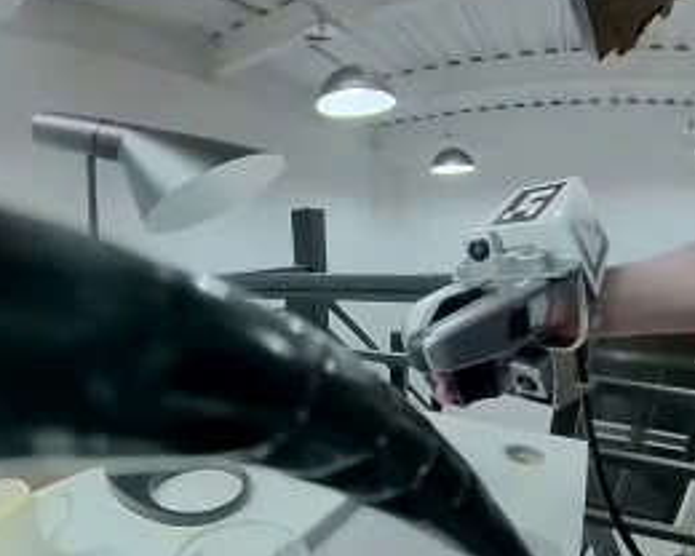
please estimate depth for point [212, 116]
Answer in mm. 3253 millimeters
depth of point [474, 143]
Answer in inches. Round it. 208 inches
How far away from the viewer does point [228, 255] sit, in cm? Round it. 339 centimeters
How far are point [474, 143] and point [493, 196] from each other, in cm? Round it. 71 centimeters
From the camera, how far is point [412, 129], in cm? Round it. 558 centimeters
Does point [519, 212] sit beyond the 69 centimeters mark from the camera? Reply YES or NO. NO
